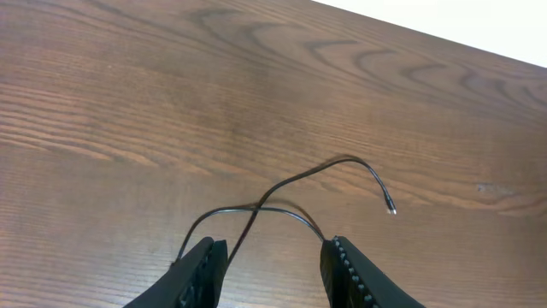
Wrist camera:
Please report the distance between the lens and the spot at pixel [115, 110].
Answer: The depth is 391 mm.
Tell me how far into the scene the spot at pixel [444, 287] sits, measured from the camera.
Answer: Maybe 448 mm.
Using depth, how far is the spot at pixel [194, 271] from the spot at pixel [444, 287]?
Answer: 514 mm
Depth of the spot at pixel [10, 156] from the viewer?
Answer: About 348 mm.
